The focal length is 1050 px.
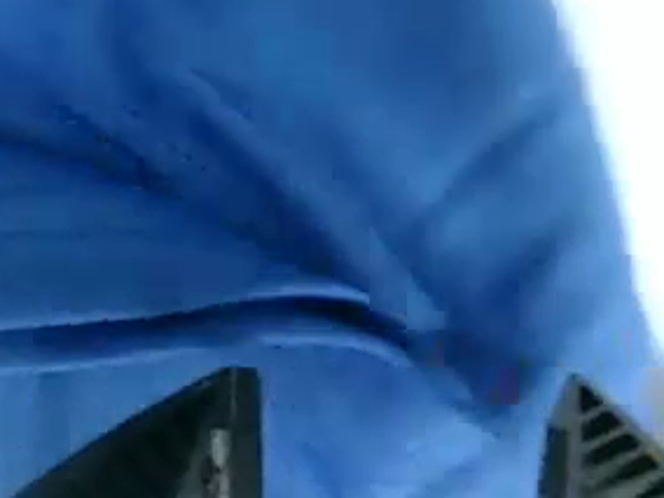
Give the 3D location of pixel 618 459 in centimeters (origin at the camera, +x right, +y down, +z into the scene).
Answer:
(3.0, 2.2, 11.2)

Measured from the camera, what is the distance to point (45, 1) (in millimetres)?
146

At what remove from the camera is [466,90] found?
152 millimetres

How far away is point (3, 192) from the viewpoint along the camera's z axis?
14.4cm

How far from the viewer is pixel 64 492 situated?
4.12 inches

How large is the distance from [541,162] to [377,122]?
0.081ft

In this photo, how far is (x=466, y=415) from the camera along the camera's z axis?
15.4cm

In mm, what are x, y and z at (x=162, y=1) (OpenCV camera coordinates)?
(-24, -35, 148)

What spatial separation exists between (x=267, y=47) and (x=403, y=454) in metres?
0.062

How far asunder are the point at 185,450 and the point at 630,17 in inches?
3.72

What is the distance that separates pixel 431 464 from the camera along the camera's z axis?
0.510ft

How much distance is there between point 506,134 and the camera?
15.4cm

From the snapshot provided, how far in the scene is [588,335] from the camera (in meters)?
0.159

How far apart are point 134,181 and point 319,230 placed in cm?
2.8

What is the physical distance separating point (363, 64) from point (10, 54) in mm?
50

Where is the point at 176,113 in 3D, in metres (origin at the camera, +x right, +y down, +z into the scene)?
(-0.022, -0.020, 0.152)

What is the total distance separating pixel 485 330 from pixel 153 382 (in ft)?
0.166

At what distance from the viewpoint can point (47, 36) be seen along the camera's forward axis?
14.8 cm
